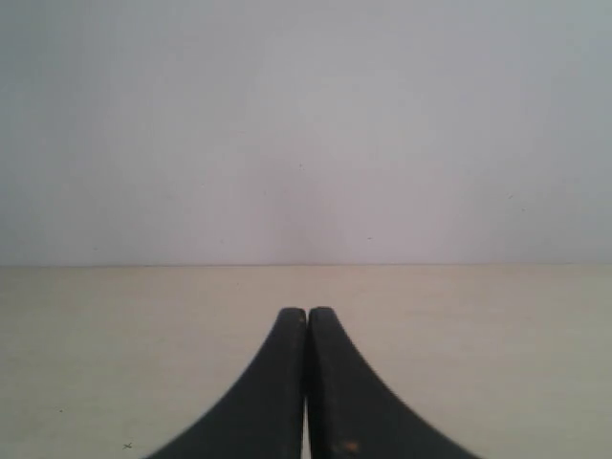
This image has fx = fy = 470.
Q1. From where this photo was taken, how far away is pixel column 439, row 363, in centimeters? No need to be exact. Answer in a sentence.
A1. From the viewpoint of this photo, pixel column 439, row 363 is 48 centimeters away.

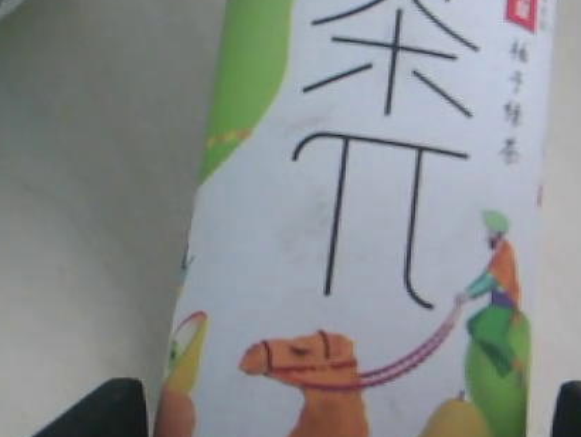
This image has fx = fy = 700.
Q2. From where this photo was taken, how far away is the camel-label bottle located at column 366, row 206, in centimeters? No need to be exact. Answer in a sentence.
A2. From the viewpoint of this photo, the camel-label bottle located at column 366, row 206 is 10 centimeters away.

